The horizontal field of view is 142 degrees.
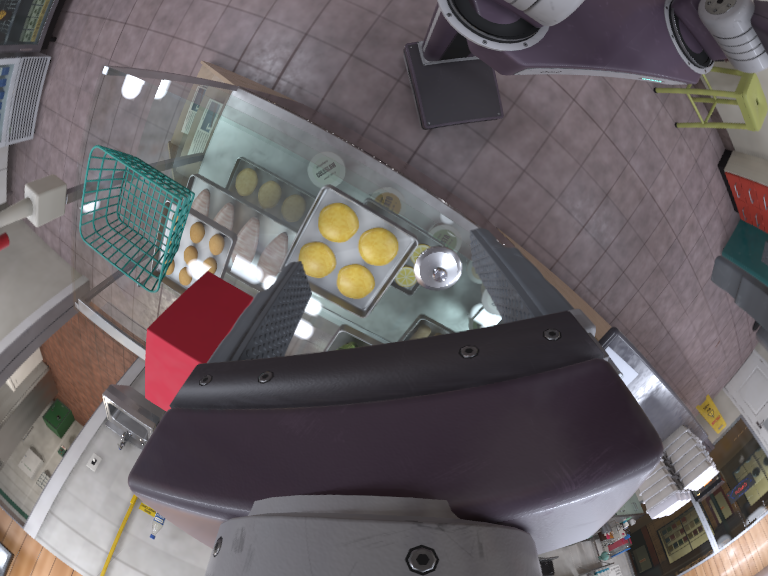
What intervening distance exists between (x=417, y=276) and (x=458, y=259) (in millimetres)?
62

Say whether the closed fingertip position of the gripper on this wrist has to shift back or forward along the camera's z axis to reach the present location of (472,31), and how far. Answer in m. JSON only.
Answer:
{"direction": "forward", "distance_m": 0.078}

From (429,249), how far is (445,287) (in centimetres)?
6.3

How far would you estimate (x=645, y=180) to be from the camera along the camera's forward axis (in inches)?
59.72

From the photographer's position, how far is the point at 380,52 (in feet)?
4.281

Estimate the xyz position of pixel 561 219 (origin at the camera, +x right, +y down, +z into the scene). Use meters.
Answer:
(1.114, -0.430, 1.701)

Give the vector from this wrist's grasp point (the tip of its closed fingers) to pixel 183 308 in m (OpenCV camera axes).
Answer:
(-0.269, 0.042, 0.170)

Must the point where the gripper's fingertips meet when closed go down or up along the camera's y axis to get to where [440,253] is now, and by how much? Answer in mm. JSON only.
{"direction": "up", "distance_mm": 32}

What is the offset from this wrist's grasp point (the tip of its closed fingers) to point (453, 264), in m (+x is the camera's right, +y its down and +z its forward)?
(0.094, -0.017, 0.234)

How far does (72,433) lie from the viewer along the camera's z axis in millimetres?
3258

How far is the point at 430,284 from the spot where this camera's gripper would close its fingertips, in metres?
0.258

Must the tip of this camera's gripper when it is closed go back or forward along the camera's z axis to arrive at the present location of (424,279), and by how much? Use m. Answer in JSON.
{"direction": "forward", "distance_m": 0.246}

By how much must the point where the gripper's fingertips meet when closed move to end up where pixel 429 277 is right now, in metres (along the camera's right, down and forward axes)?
(0.061, 0.000, 0.244)

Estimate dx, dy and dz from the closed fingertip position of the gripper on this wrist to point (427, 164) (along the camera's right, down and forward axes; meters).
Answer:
(0.235, -0.659, 1.410)

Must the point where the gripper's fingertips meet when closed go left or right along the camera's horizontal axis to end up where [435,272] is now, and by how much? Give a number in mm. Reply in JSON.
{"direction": "right", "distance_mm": 66}

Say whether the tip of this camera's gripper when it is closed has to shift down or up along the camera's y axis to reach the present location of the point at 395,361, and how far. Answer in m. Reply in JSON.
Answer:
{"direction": "down", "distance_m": 0.032}

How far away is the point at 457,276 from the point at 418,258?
0.204 feet

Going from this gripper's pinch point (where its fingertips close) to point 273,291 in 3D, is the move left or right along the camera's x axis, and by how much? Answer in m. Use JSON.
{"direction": "left", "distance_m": 0.057}

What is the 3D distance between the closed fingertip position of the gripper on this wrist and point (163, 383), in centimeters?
37.1

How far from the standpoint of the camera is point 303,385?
0.224 ft
